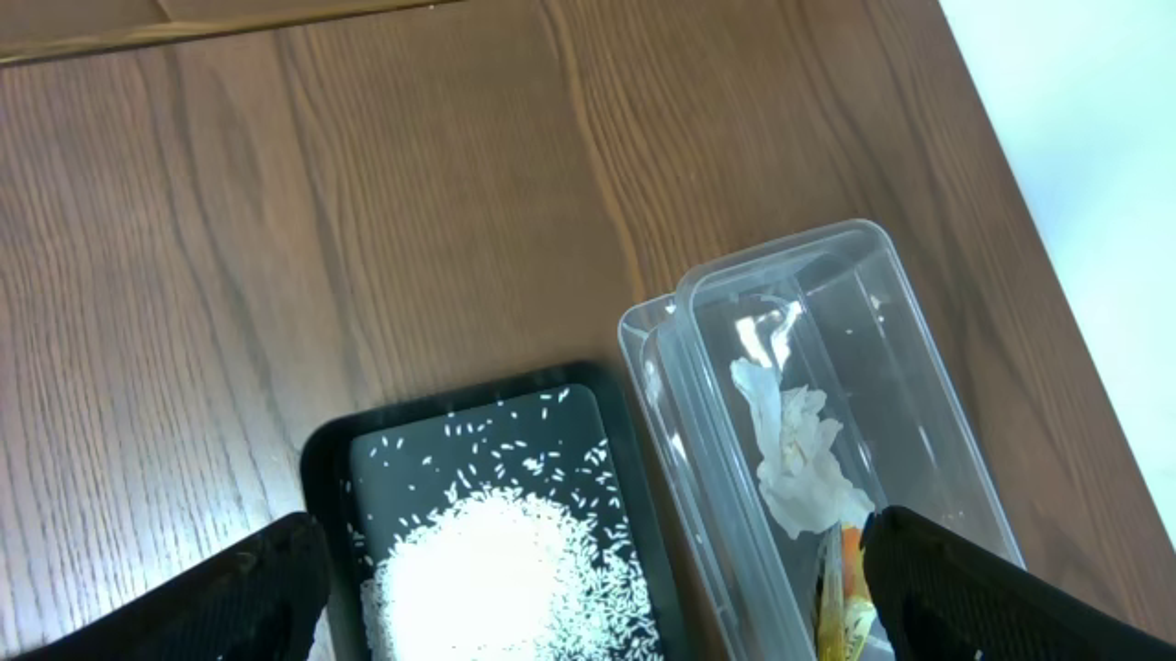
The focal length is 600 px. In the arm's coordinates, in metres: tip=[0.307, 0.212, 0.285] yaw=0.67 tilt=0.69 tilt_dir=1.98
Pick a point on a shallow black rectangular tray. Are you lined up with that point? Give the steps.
Shallow black rectangular tray: pixel (327, 459)
Spot straight below the gripper: (494, 477)
Offset right in the image ≈ -0.101 m
Offset up in the image ≈ 0.010 m
Image right, in the arm's axes = (cos(yaw), sin(yaw)) = (cos(0.67), sin(0.67)) = (0.784, 0.621)
Image up, in the arm's axes = (-sin(yaw), cos(yaw)) = (-0.621, 0.784)
Move = offset right · image right + offset up · image up = -0.101 · (0.784, 0.621) + 0.010 · (-0.621, 0.784) = (-0.085, -0.055) m
Target = tip + move = (0.307, 0.212) + (-0.085, -0.055) = (0.222, 0.157) m
Distance to move = √((-0.085)² + (-0.055)²) = 0.101 m
Lined up (within 0.02 m)? 0.101 ≥ 0.02, so no
